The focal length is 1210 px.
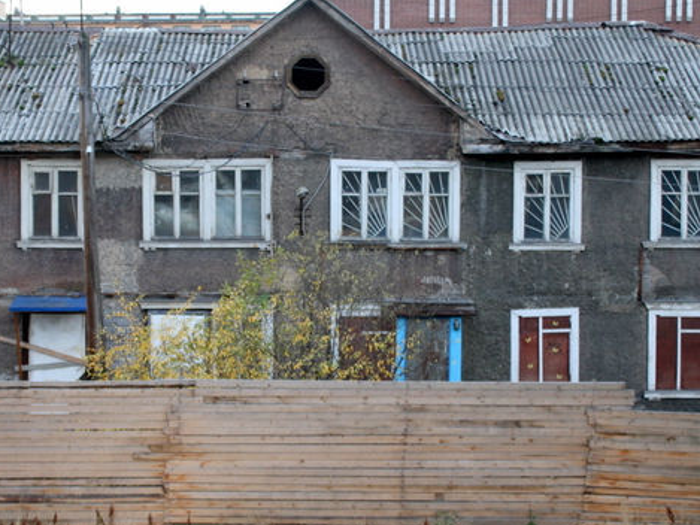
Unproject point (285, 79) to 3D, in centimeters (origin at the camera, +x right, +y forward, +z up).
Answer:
(-111, 2101, 314)

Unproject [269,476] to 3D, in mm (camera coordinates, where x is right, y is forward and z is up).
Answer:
(-848, 12677, -2258)

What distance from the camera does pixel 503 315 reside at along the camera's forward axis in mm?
21121

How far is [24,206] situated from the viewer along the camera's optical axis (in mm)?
20922

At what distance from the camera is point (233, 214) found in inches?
831

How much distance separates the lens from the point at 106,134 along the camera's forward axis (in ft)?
67.8

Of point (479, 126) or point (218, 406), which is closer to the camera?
point (218, 406)

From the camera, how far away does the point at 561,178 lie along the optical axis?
21.5 metres

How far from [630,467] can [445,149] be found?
30.5ft

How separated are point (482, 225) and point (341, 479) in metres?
9.25

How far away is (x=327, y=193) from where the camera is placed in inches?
828

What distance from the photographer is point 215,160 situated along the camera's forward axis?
2099cm

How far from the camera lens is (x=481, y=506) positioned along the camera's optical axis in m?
12.9

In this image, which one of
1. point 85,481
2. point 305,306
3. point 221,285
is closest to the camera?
point 85,481

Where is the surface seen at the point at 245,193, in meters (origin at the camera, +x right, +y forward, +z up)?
(-1.82, 21.12, 1.21)

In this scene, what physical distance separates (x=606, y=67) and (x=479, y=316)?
5800mm

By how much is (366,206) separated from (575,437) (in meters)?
8.79

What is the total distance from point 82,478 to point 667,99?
14.0 metres

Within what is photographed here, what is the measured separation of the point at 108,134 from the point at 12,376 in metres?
4.54

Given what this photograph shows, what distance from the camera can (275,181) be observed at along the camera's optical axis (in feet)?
69.0

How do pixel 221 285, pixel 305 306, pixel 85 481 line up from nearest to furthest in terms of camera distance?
1. pixel 85 481
2. pixel 305 306
3. pixel 221 285

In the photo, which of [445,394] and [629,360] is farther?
[629,360]

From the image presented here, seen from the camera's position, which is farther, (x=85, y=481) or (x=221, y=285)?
(x=221, y=285)
